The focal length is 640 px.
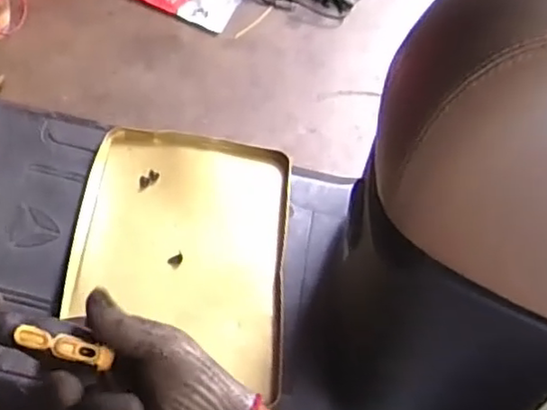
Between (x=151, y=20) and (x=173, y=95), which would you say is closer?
(x=173, y=95)

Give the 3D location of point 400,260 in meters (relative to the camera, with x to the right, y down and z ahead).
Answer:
(0.084, 0.038, 0.446)

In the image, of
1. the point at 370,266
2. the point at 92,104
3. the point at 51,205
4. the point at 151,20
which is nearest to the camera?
the point at 370,266

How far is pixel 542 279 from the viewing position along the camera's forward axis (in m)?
0.426

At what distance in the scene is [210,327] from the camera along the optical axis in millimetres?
604

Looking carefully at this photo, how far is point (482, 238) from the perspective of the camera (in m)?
0.384

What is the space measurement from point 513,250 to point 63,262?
404 millimetres

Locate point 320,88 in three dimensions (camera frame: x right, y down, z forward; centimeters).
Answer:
(11.0, -28.7, 167.0)

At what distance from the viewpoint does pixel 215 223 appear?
2.228 ft

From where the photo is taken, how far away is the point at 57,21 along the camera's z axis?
4.866ft

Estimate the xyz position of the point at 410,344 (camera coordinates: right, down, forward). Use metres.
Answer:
(0.102, 0.106, 0.497)

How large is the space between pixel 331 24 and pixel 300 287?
1.219m

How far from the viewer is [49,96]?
140.3 cm

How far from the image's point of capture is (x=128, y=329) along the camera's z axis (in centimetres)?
38.8

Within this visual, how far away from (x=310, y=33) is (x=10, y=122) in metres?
1.132

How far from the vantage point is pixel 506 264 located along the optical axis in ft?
1.285

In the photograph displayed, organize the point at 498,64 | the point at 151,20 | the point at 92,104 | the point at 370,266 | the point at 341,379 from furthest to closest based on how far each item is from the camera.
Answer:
1. the point at 151,20
2. the point at 92,104
3. the point at 341,379
4. the point at 370,266
5. the point at 498,64

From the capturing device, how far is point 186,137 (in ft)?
2.452

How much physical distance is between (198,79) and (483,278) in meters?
1.095

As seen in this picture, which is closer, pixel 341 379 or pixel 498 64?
pixel 498 64

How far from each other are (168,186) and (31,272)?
180 mm

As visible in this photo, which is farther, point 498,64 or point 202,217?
point 202,217

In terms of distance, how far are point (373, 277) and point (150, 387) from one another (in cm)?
19.9
